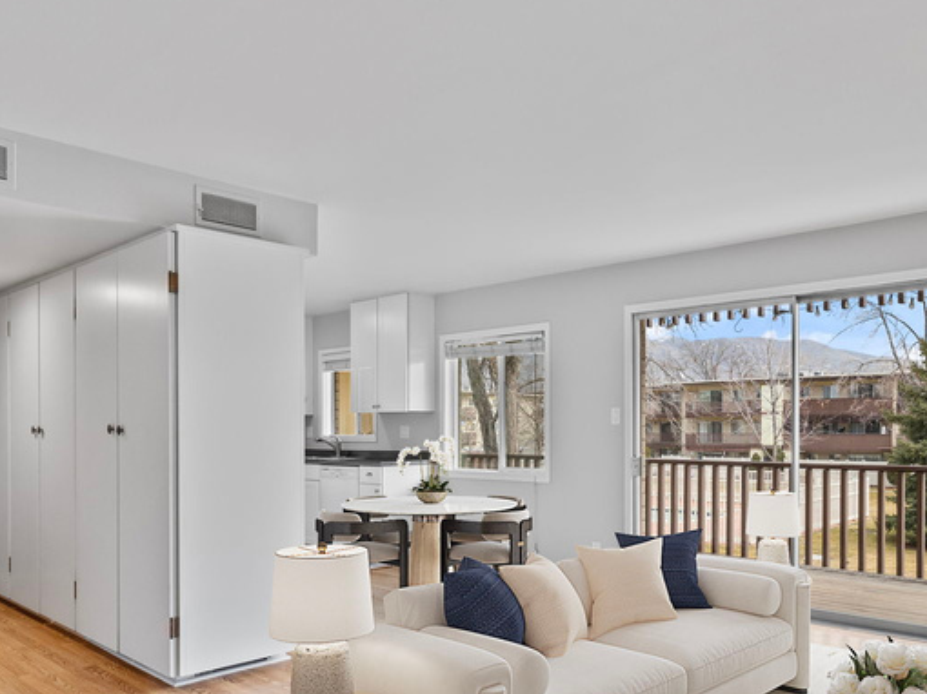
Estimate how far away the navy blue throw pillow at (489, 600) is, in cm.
287.1
